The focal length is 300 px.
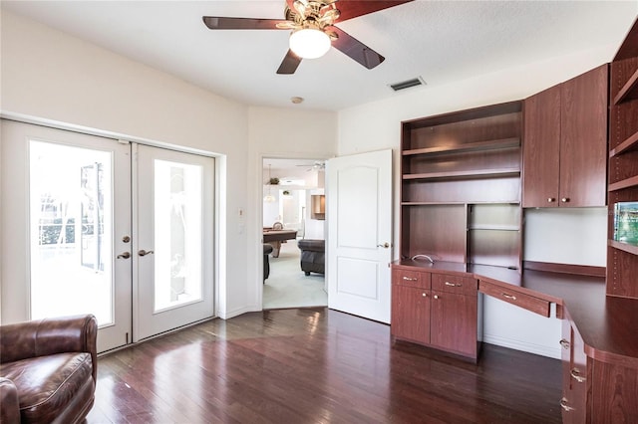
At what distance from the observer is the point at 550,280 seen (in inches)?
91.9

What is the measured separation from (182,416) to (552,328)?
121 inches

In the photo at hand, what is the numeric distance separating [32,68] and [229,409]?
278 cm

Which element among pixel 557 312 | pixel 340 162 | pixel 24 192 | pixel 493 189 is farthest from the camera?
pixel 340 162

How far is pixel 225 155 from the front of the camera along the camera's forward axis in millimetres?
3576

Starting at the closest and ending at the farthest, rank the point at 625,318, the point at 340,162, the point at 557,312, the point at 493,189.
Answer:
the point at 625,318, the point at 557,312, the point at 493,189, the point at 340,162

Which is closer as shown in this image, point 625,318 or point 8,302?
point 625,318

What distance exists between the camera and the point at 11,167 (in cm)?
215

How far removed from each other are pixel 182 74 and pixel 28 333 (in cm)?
246

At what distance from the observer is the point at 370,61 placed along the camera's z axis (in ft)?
6.70

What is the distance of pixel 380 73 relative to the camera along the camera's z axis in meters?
2.93

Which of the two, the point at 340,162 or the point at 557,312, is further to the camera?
the point at 340,162

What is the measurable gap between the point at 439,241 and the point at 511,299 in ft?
3.60

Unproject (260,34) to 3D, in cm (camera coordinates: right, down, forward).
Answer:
(-44, -136, 226)

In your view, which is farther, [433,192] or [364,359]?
[433,192]

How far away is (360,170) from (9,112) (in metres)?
3.15

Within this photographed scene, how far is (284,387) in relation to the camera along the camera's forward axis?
222 centimetres

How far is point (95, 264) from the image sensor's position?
105 inches

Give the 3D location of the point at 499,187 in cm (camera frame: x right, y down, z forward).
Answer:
(177, -24, 291)

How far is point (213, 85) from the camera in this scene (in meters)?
3.21

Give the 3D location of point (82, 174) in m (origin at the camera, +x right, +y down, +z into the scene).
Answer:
(-2.06, -0.33, 2.58)

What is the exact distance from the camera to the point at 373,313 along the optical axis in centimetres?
362

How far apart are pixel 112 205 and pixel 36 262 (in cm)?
68
